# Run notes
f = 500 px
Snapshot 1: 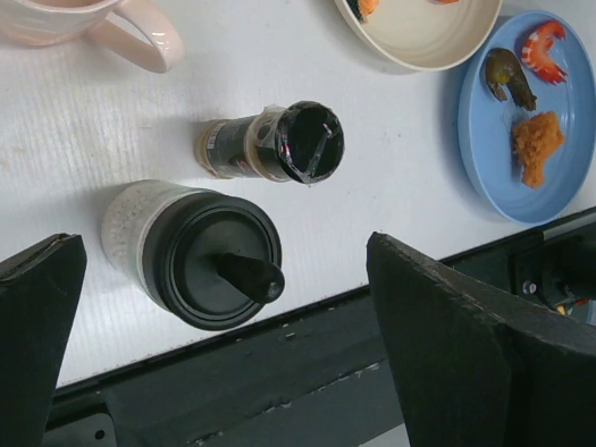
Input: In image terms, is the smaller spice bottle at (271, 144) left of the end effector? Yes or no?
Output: no
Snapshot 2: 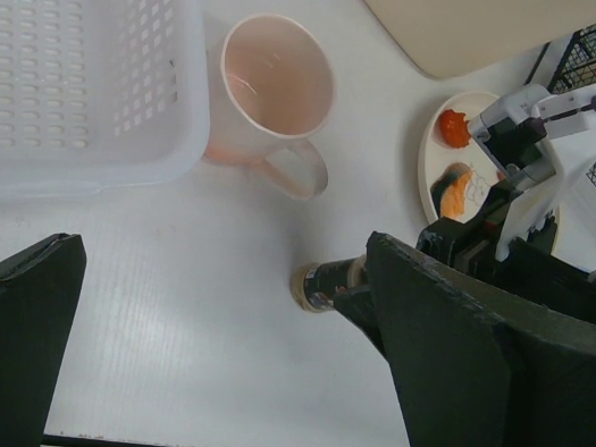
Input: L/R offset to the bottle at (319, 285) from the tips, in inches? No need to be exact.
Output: 3 in right
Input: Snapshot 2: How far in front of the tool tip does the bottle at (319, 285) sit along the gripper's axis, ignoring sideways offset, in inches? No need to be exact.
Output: 4 in
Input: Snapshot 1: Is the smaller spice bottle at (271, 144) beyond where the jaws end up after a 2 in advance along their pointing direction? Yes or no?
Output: yes
